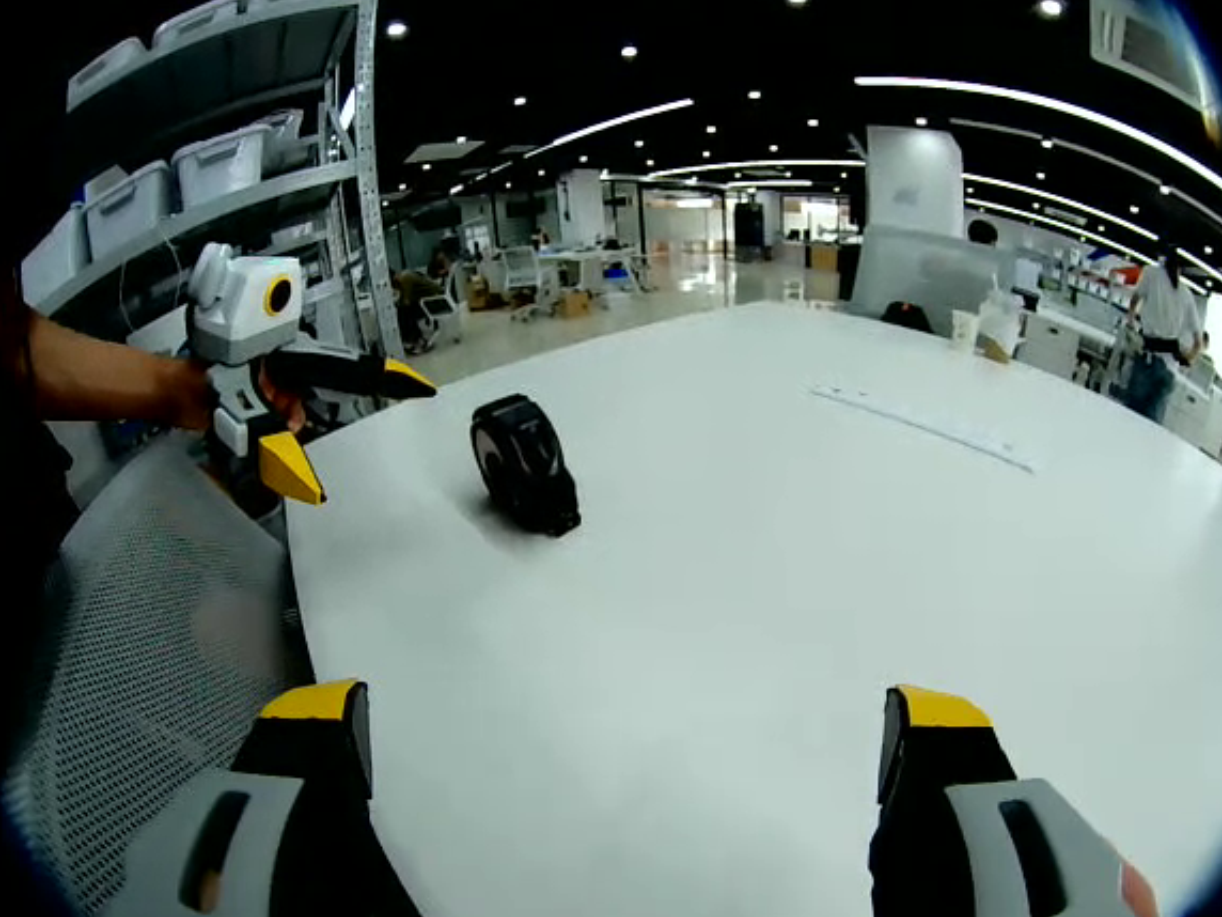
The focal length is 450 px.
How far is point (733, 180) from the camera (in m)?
4.735
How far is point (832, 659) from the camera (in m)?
0.204
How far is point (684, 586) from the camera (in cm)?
26.1
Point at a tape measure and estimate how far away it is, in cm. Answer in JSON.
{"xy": [520, 464], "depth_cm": 30.4}
